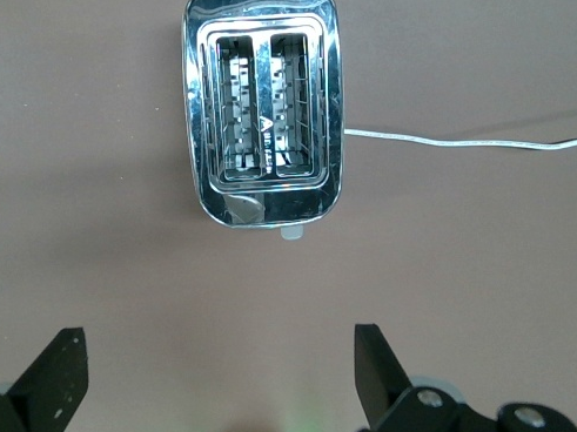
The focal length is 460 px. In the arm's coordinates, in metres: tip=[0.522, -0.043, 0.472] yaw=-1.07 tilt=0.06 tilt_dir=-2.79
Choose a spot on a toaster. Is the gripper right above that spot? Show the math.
Toaster: pixel (263, 100)
Spot straight below the gripper: (239, 176)
Offset right in the picture ≈ 0.025 m
Offset up in the picture ≈ 0.077 m
Picture right, in the arm's axes = (cos(yaw), sin(yaw)) = (cos(-1.07), sin(-1.07)) = (0.480, -0.877)
Picture up, in the arm's axes = (-sin(yaw), cos(yaw)) = (0.877, 0.480)
Move = offset right * picture right + offset up * picture up = 0.025 * (0.480, -0.877) + 0.077 * (0.877, 0.480) = (0.080, 0.015) m
Target = tip + move = (0.522, -0.043) + (0.080, 0.015) = (0.602, -0.028) m
Length of the move = sqrt(0.080^2 + 0.015^2) = 0.081 m
Lined up (within 0.02 m)? 0.081 >= 0.02, so no
